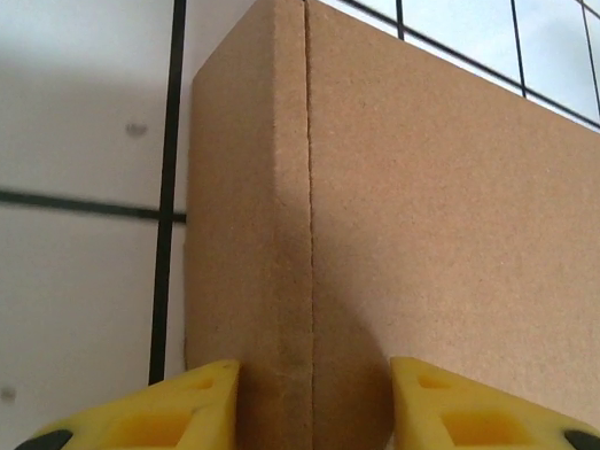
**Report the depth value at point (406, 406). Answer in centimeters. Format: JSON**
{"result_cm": 7.2}

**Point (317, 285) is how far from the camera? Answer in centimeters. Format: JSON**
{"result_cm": 8.7}

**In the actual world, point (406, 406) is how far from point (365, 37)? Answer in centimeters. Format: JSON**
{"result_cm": 8.3}

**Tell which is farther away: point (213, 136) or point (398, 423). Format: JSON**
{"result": "point (213, 136)"}

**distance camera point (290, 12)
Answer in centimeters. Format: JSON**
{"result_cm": 9.7}

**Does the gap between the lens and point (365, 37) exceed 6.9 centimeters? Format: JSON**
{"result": true}

